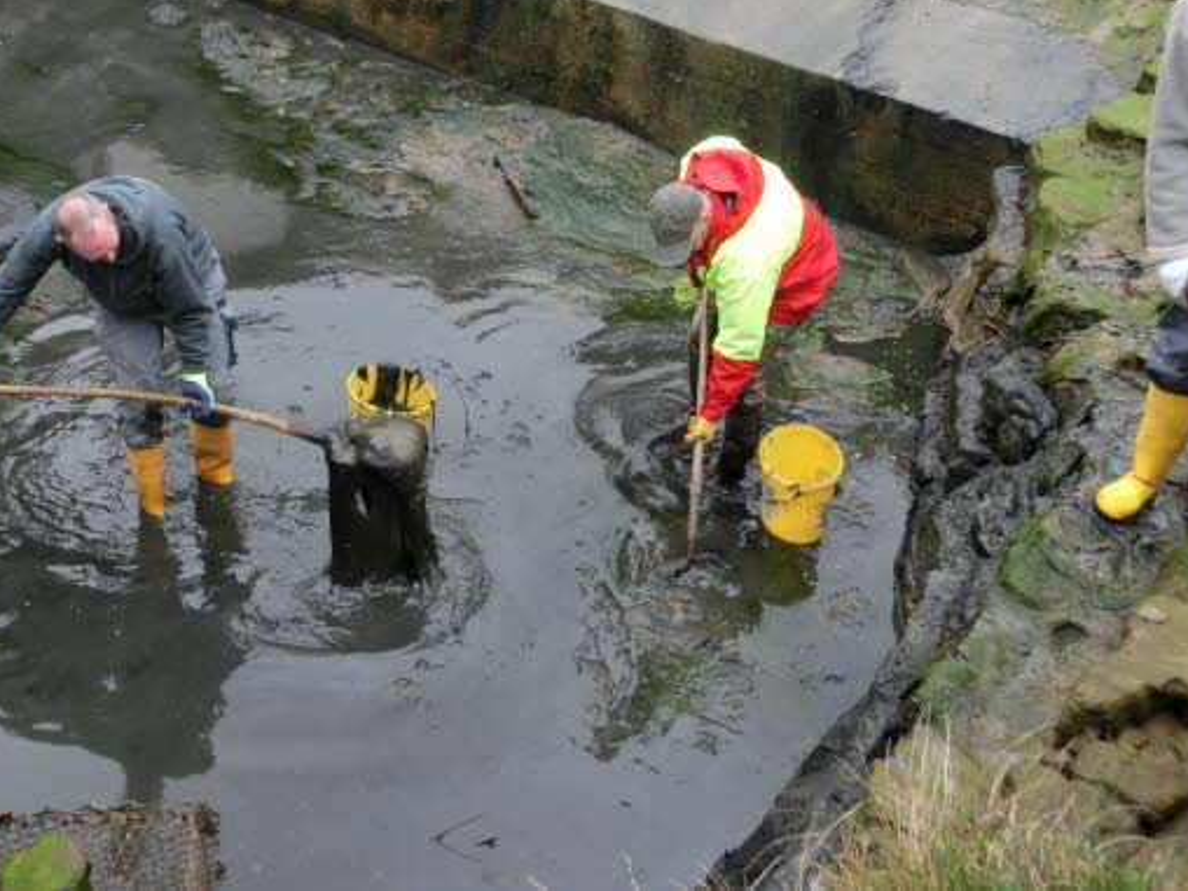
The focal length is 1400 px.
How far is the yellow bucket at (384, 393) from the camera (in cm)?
581.2
